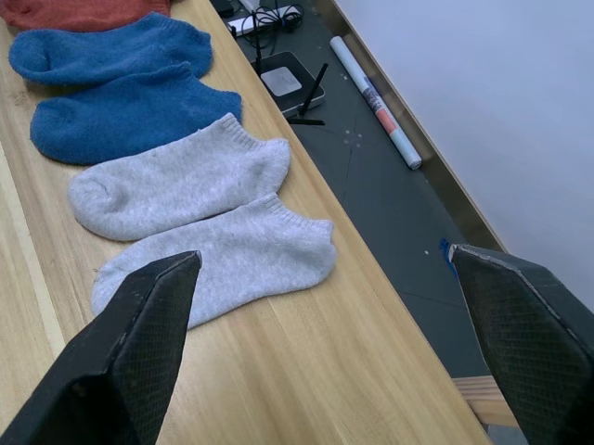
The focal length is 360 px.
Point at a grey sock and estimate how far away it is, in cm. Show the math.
Position in the image: (211, 171)
Edge pixels: (78, 221), (285, 140)
Size in the image = sqrt((285 - 78)**2 + (221 - 140)**2) = 222 px
Physical size ~ 19.8 cm
Distance from the camera = focal length * physical size / size in the image = 360 * 19.8 / 222 = 32.1 cm
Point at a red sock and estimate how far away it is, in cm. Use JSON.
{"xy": [85, 16], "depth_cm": 38.8}
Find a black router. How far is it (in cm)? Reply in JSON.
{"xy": [293, 88], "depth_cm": 117.8}
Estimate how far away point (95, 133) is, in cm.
32.8
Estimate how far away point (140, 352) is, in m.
0.065
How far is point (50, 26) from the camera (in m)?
0.375
